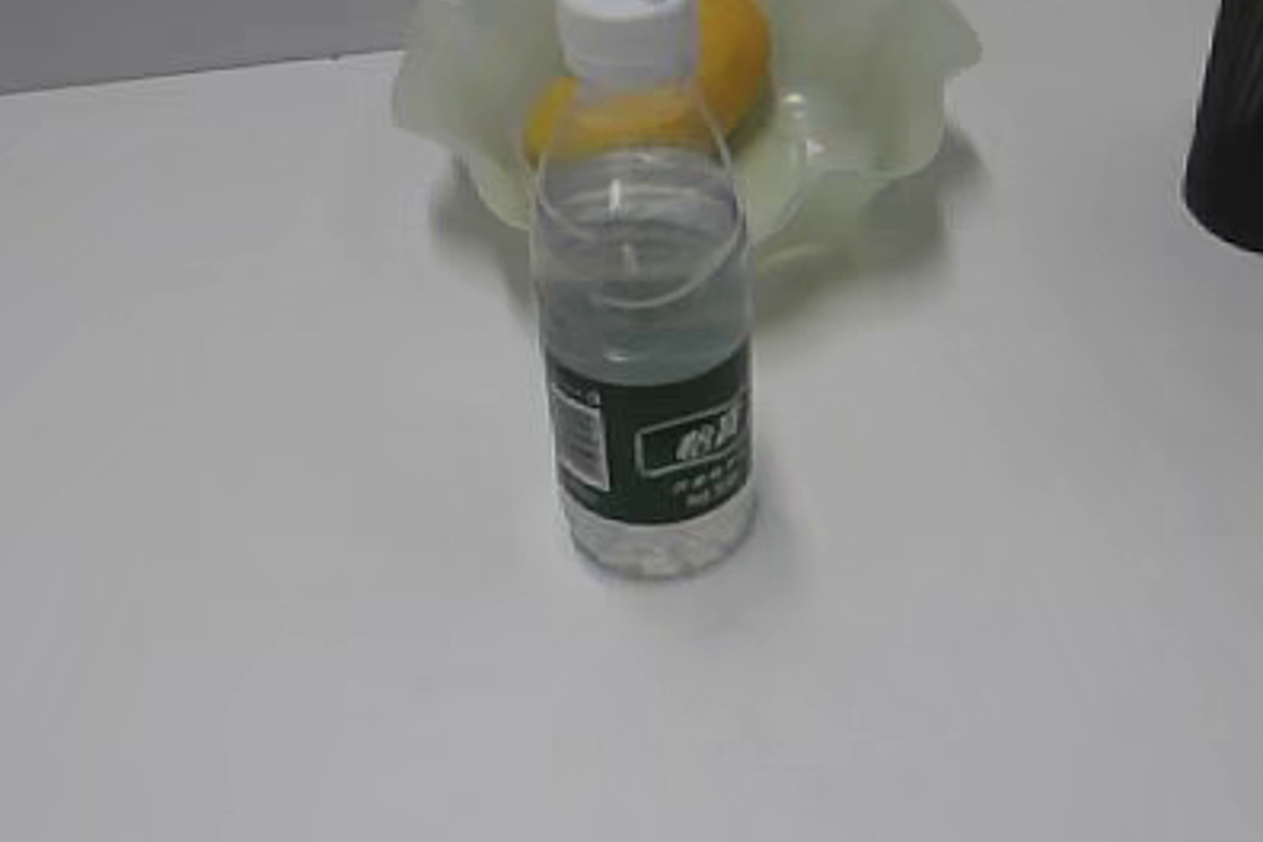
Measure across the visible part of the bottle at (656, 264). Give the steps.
True span ≈ 5.6 cm
Edges: (530, 266), (747, 263)
Apparent span = √((747 − 530)² + (266 − 263)²) = 217 px
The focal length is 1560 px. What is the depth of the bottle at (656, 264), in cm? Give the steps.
Depth = focal length × true span ÷ apparent span = 1560 × 5.6 ÷ 217 = 40.3 cm
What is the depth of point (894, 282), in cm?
57.0
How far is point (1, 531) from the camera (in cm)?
49.1
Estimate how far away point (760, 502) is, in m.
0.496
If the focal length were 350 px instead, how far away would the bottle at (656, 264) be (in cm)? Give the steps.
Depth = focal length × true span ÷ apparent span = 350 × 5.6 ÷ 217 = 9.0 cm
